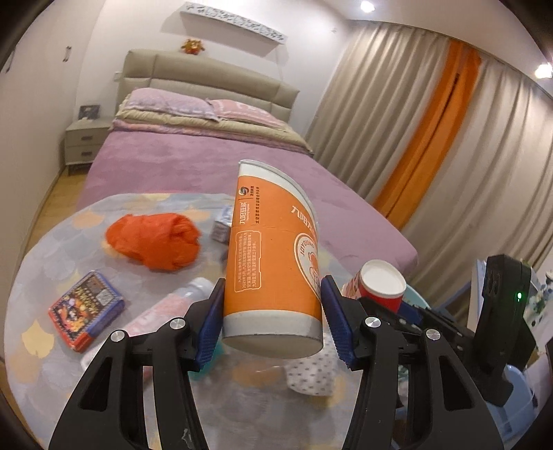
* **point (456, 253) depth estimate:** 136 cm
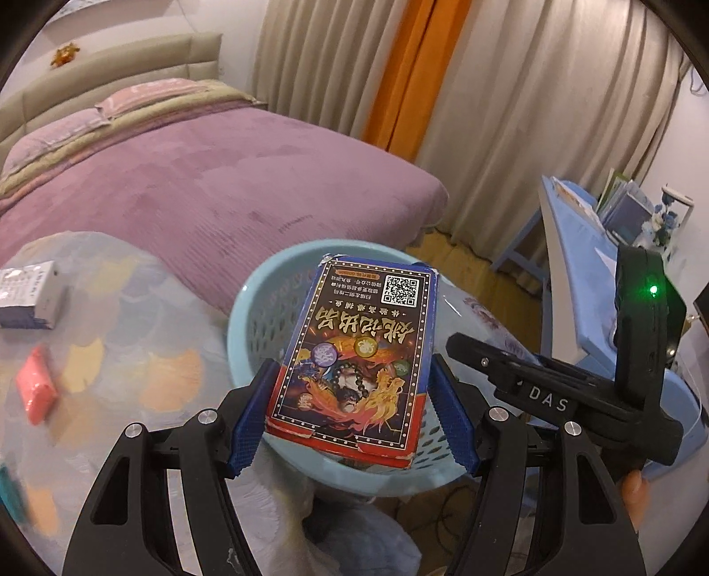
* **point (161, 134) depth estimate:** 91 cm
